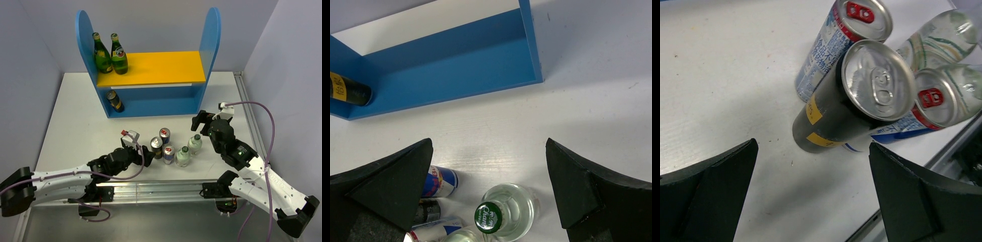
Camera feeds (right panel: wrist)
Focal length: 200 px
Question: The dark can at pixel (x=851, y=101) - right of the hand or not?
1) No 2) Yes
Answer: 2)

